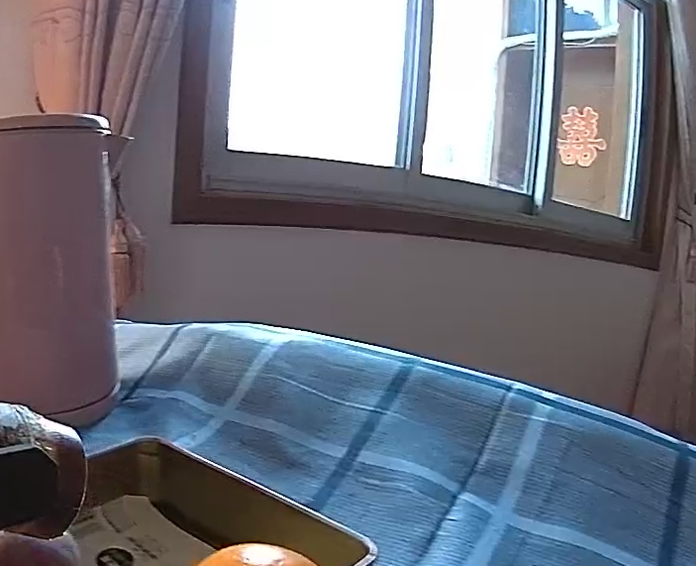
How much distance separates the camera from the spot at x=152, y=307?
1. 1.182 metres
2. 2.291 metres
1
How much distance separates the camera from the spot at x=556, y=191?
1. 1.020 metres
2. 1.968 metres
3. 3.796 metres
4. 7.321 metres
2
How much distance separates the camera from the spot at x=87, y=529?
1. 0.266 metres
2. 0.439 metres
1
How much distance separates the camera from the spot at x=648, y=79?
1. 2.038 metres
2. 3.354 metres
1
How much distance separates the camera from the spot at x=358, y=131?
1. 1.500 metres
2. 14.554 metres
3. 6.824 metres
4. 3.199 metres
1
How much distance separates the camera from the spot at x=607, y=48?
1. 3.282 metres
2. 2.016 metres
2
